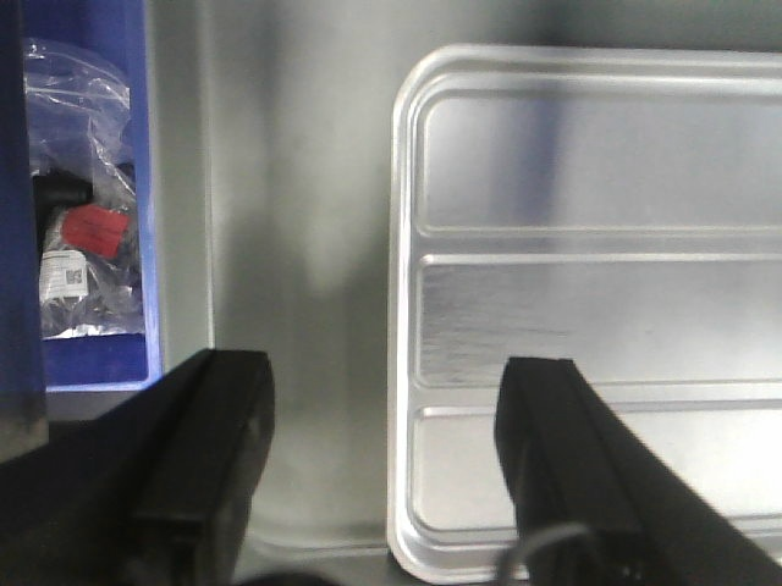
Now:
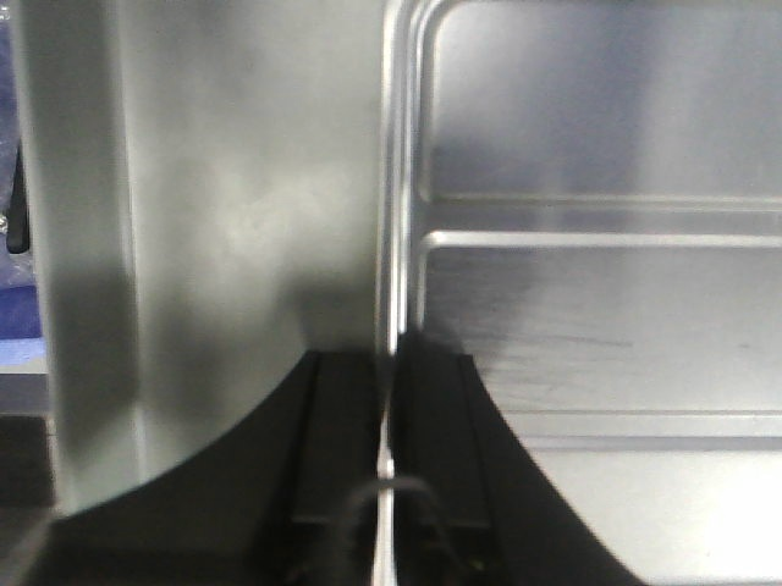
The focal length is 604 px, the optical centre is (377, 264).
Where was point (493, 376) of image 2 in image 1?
[472, 359]
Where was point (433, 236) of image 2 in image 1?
[425, 258]
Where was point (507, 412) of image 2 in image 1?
[482, 386]
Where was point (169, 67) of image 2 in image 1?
[245, 144]
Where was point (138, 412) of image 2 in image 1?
hidden
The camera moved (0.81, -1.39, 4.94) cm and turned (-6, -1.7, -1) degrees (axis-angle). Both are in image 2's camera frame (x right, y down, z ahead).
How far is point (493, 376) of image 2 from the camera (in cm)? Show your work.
Match in image 1: (472, 359)
Lens distortion: small
Corrected for the turn = (472, 359) rotated by (6, 1.7, 1) degrees = (488, 297)
Disparity in y = 297 − 376 = -79 px
Pixels from centre = 297 − 264 = 33 px
Depth = (focal length × move down − pixels from centre × move ahead) ÷ disparity = (604 × (-1.39) − 33 × 4.94) ÷ (-79) = (-839.56 − 163.02) ÷ (-79) = -1002.58 ÷ (-79) = 12.7 cm
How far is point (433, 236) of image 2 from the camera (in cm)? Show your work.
Match in image 1: (425, 258)
Lens distortion: small
Corrected for the turn = (425, 258) rotated by (6, 1.7, 1) degrees = (444, 195)
Disparity in y = 195 − 236 = -41 px
Pixels from centre = 195 − 264 = -69 px
Depth = (focal length × move down − pixels from centre × move ahead) ÷ disparity = (604 × (-1.39) − (-69) × 4.94) ÷ (-41) = (-839.56 − (-340.86)) ÷ (-41) = -498.7 ÷ (-41) = 12.2 cm
